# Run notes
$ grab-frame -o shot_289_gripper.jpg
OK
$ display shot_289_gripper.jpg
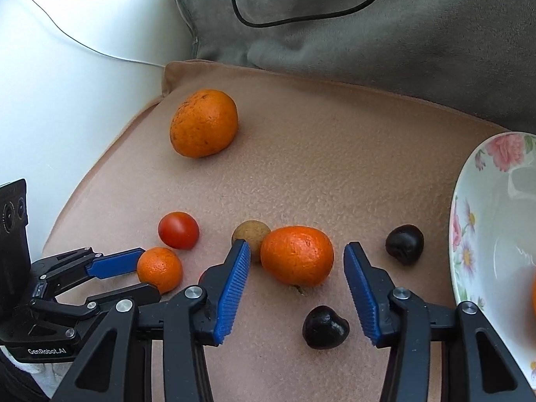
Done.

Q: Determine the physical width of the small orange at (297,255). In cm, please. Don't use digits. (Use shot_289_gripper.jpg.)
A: four centimetres
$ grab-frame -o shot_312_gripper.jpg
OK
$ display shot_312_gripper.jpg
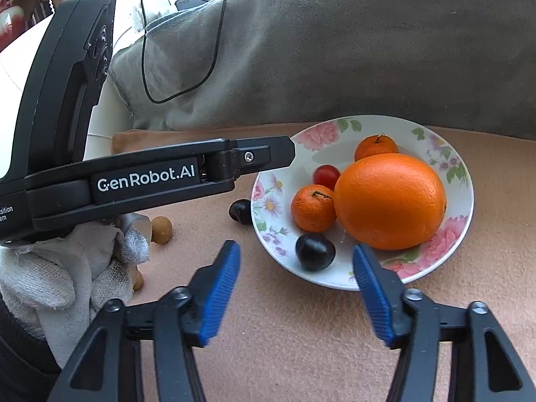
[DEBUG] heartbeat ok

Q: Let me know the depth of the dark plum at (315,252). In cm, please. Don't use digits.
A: fourteen centimetres
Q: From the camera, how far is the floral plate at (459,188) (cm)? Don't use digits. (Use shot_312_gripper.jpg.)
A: fifteen centimetres
